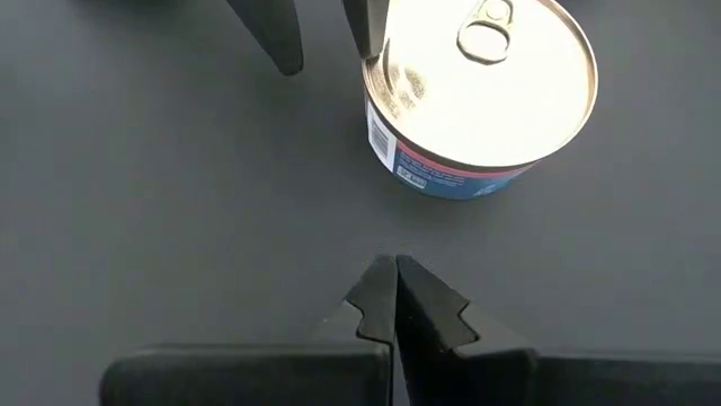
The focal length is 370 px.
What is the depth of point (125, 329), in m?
0.144
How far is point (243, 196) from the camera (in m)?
0.162
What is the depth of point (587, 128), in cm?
17.7
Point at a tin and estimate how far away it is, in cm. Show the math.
Position in the image: (481, 74)
Opposite edges: (366, 99), (594, 99)
Span in pixels = 594 - 366 = 228 px
Real span ~ 8.9 cm
Depth = focal length * real span / span in pixels = 370 * 8.9 / 228 = 14.4 cm
